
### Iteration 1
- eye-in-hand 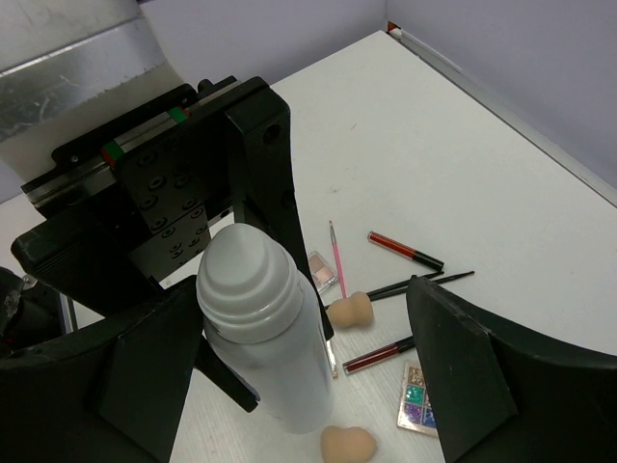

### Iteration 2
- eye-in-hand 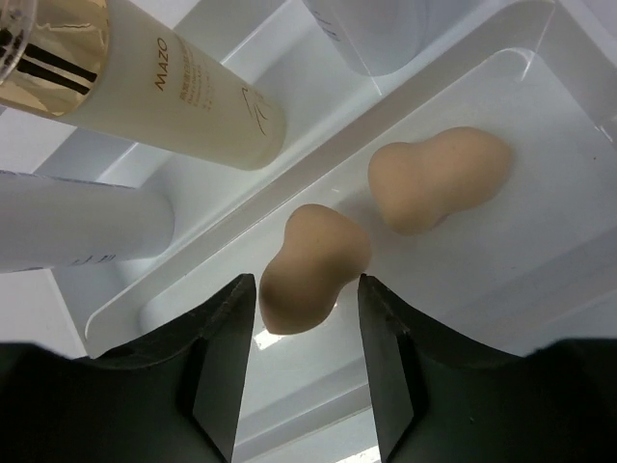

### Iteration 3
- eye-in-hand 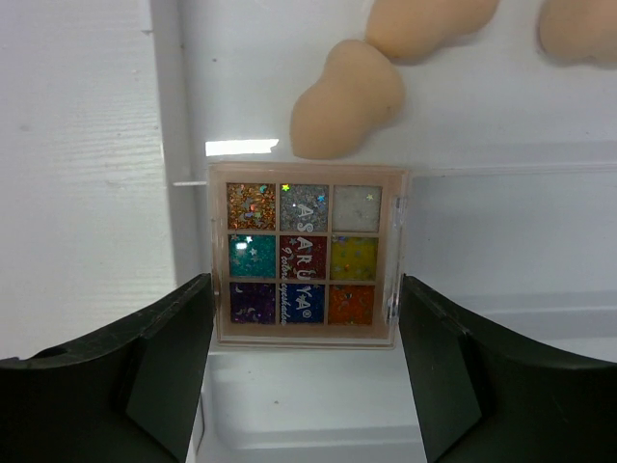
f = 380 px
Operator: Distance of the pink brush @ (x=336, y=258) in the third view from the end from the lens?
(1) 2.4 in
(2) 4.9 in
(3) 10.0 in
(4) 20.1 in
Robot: (4) 20.1 in
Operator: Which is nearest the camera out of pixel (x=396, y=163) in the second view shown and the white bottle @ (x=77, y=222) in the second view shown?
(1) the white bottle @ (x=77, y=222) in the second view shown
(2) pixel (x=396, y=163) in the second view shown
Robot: (2) pixel (x=396, y=163) in the second view shown
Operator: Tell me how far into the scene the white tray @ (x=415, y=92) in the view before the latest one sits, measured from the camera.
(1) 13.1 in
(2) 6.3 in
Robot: (2) 6.3 in
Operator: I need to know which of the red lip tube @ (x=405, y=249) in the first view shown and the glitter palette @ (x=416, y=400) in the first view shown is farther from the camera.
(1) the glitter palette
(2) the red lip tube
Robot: (2) the red lip tube
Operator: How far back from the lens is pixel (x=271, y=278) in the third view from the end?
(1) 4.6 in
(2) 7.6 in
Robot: (1) 4.6 in
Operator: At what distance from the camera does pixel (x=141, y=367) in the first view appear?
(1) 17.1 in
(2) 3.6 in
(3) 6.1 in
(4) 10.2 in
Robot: (2) 3.6 in
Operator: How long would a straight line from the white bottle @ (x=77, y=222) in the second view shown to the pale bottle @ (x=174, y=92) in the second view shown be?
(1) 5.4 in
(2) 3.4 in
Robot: (2) 3.4 in
